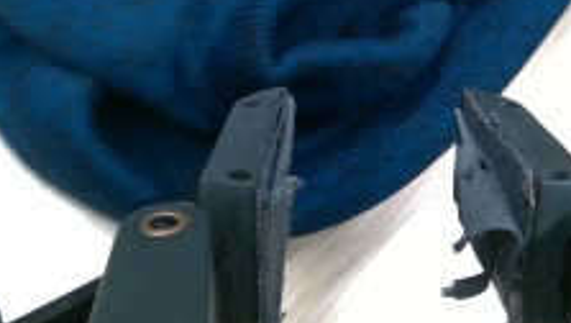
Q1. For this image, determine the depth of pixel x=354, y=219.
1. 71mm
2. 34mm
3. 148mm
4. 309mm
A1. 3.

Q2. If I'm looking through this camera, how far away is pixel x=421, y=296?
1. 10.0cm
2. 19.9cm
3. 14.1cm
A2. 3.

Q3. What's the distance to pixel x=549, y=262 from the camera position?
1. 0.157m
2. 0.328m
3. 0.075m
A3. 3.

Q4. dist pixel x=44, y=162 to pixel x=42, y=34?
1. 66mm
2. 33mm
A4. 2.

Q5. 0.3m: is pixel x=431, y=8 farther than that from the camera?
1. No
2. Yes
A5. 1.

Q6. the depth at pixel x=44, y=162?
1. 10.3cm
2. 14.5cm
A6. 2.

